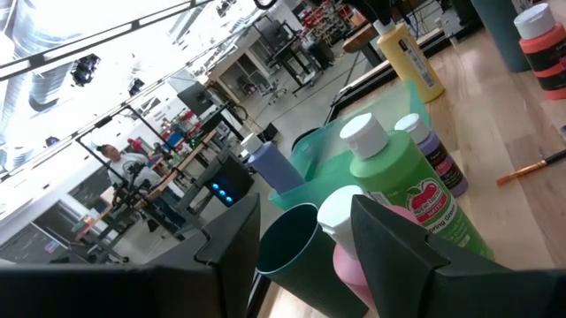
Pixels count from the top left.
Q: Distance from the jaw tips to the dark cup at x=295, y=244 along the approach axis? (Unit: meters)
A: 0.163
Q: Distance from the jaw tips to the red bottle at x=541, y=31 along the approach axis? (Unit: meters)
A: 0.212
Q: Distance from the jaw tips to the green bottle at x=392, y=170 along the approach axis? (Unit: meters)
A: 0.077
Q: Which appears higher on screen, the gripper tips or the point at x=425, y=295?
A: the gripper tips
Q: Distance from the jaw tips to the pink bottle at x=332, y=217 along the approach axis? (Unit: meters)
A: 0.017
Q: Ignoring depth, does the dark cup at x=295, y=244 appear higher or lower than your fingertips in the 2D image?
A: lower
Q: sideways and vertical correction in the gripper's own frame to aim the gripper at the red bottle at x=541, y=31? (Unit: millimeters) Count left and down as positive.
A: [-242, -81]
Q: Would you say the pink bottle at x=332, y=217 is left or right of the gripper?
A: right
